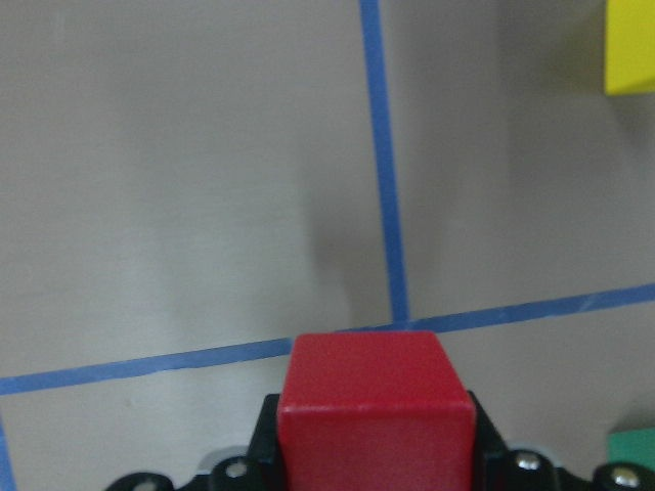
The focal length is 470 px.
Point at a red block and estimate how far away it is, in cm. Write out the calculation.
Position in the image: (378, 410)
Edge pixels: (277, 411), (475, 411)
Size in the image = 475 − 277 = 198 px
Real size ≈ 5.1 cm
Distance = focal length × real size / size in the image = 470 × 5.1 / 198 = 12.1 cm
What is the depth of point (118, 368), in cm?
26.3
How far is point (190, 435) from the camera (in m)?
0.269
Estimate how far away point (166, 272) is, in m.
0.255
